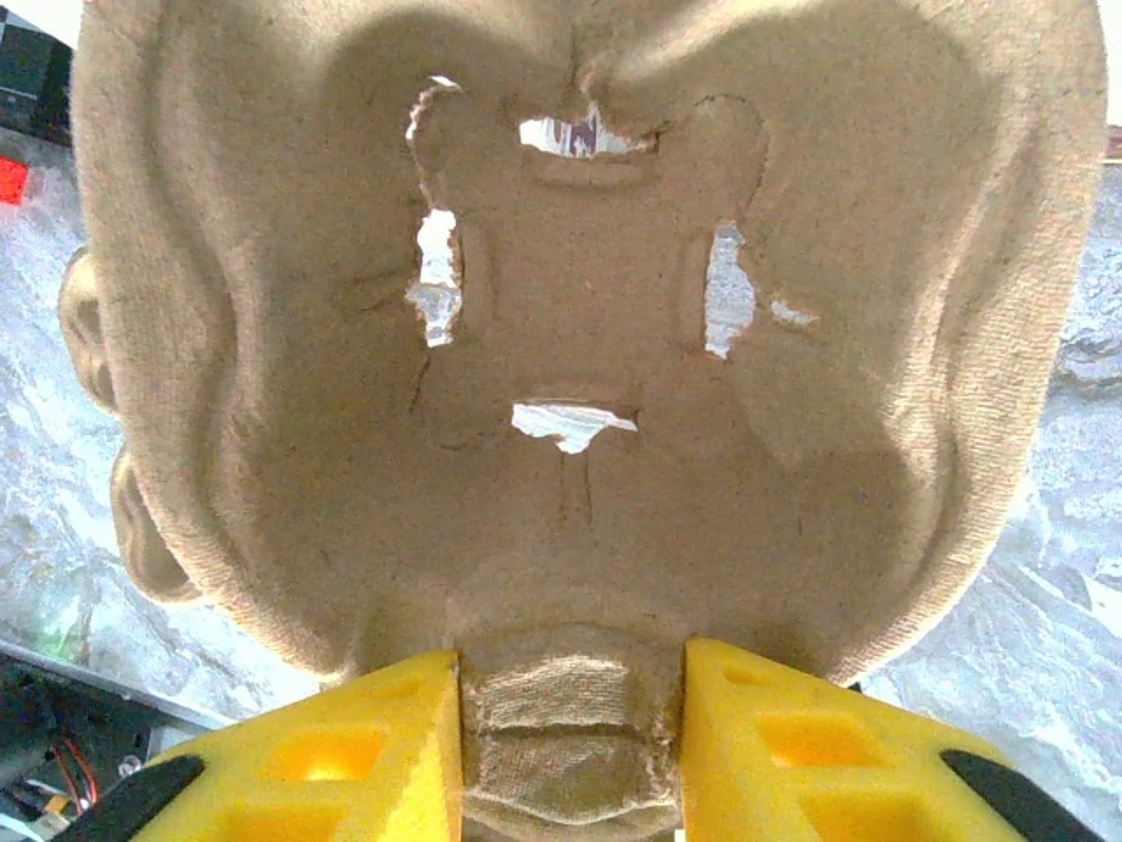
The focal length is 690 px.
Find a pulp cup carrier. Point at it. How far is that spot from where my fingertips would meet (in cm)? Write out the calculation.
Where the fingertips would meet: at (571, 681), depth ≈ 9.3 cm
Pulp cup carrier: at (561, 316), depth ≈ 11.2 cm
Ahead = object depth − fingertip depth = 11.2 − 9.3 = 1.9 cm
Right of the fingertips ≈ -0.1 cm
Down from the fingertips ≈ -5.3 cm
Straight-line distance = √(ahead² + right² + down²) = √(1.9² + (-0.1)² + (-5.3)²) = 5.6 cm
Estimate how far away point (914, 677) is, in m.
0.352
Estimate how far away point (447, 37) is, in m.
0.083
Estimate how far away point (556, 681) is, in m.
0.083
